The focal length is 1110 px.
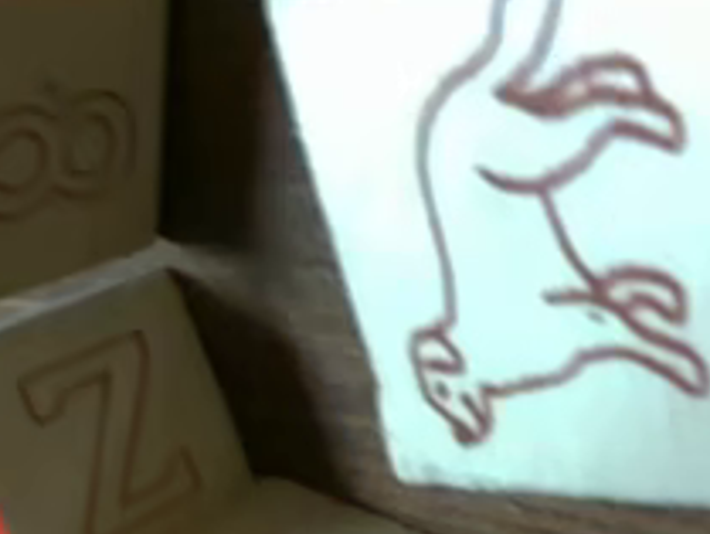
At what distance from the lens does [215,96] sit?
11.0 cm

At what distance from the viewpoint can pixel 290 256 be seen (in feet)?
0.361

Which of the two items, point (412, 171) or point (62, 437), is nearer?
point (412, 171)

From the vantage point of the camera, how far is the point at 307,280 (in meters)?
0.110

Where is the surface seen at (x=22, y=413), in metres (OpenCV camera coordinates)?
(-0.032, 0.014, 0.105)

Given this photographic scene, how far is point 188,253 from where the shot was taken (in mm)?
120

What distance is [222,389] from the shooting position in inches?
4.85

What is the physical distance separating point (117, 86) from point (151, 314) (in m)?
0.025

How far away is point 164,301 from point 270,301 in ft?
0.043

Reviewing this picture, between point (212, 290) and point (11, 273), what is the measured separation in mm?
22

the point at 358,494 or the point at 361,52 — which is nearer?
the point at 361,52

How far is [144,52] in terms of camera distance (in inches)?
4.27

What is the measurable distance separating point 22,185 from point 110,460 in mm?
28

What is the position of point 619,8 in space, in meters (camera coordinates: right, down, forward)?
(0.011, -0.011, 0.049)

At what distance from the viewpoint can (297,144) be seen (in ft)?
0.344

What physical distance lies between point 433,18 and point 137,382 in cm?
7.0

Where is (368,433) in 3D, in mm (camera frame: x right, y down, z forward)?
(1, 17, 110)

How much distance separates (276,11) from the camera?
0.061 metres

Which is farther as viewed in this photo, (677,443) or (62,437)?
(62,437)

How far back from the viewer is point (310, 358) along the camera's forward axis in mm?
113
